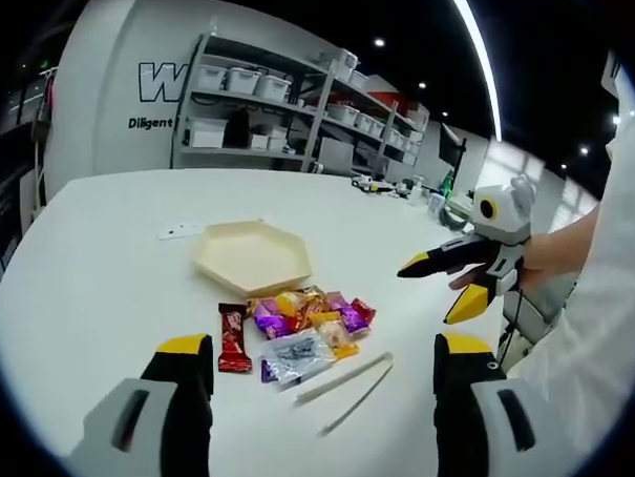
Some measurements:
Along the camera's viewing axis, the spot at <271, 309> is 10.4 in out.
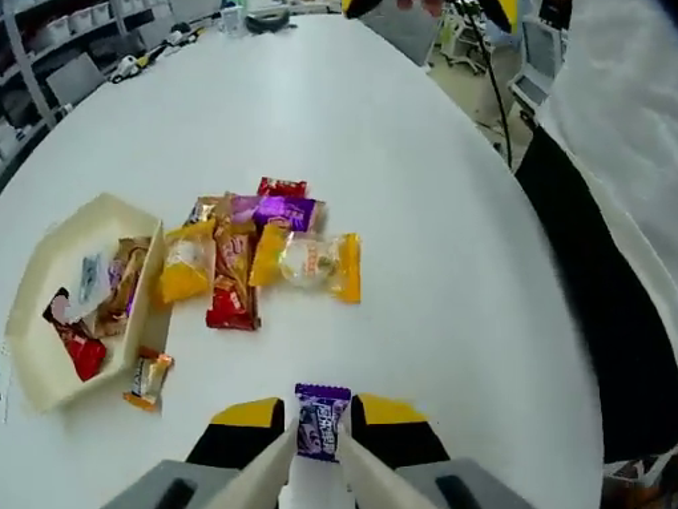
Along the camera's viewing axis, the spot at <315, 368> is 6.2 in out.
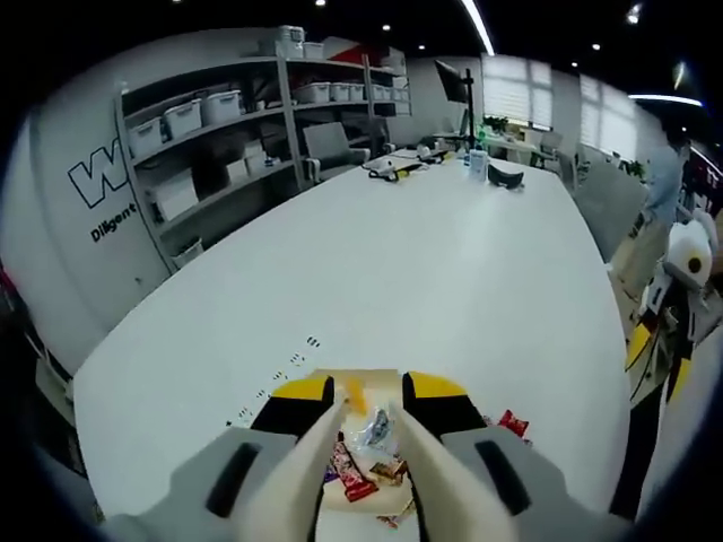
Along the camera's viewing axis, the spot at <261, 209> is 95.0 in out.
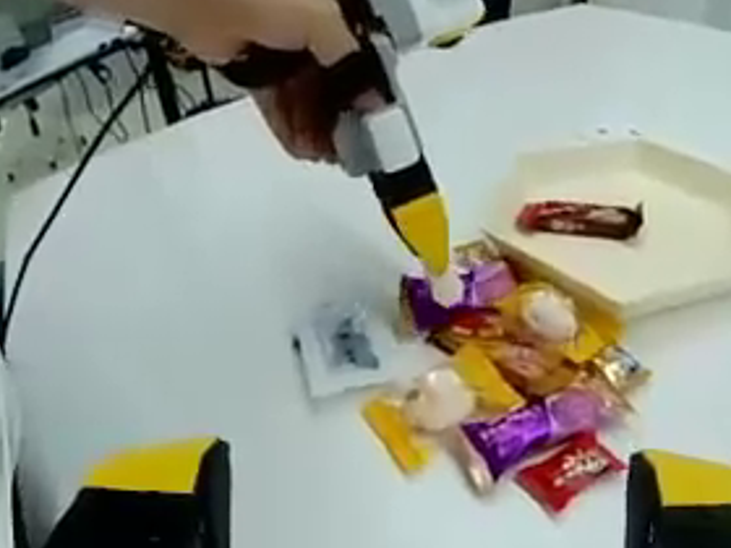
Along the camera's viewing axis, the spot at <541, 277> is 13.3 in out.
